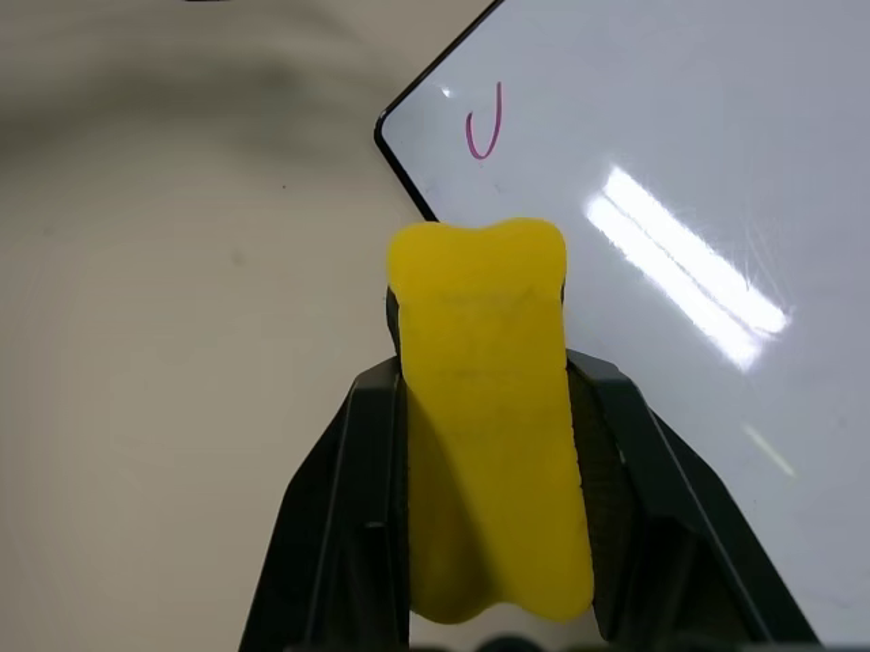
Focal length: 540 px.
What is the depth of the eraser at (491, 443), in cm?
8.5
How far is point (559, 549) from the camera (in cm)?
7.6
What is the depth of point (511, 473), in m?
0.078
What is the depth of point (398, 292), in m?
0.089
